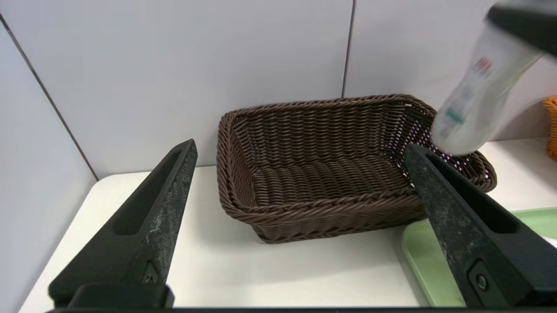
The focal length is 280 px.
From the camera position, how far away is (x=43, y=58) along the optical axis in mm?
345

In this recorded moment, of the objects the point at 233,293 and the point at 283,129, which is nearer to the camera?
the point at 233,293

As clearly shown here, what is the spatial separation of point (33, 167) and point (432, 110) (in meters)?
0.52

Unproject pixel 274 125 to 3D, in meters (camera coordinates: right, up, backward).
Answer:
(-0.002, 0.043, -0.415)

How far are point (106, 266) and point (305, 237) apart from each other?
30.4 cm

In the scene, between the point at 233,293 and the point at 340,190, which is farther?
the point at 340,190

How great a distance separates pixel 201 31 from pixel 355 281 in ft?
1.13

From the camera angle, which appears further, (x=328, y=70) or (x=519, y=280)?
(x=328, y=70)

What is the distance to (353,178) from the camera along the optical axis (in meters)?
0.42

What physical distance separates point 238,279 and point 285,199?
12.3cm

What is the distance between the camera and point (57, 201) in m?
0.38

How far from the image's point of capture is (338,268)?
32.3 centimetres

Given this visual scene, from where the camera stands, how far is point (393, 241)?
347mm

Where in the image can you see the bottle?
(474, 108)

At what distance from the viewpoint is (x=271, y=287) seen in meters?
0.31

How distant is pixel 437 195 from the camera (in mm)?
97

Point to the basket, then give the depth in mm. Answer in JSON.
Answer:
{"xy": [305, 173], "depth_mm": 435}

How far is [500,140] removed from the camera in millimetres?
505

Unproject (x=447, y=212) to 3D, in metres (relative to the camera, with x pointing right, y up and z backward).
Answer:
(0.056, -0.019, -0.091)
